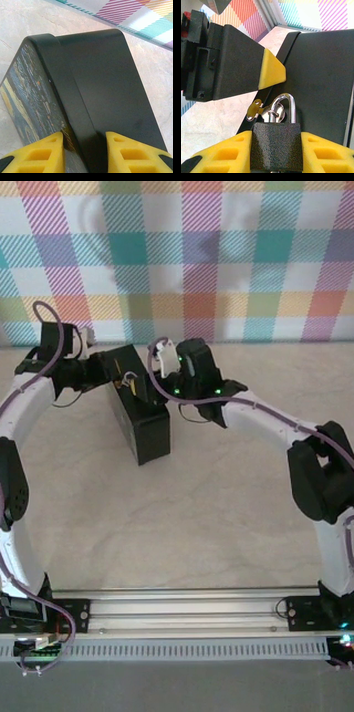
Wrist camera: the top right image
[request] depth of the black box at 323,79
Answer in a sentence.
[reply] The camera sees the black box at 323,79 at a depth of 12.5 cm.
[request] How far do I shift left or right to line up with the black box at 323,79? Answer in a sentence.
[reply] The side offset from the fingertips to the black box at 323,79 works out to 4.2 cm to the right.
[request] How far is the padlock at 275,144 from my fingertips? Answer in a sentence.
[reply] The padlock at 275,144 is located 1.3 cm from the end effector's fingertips.
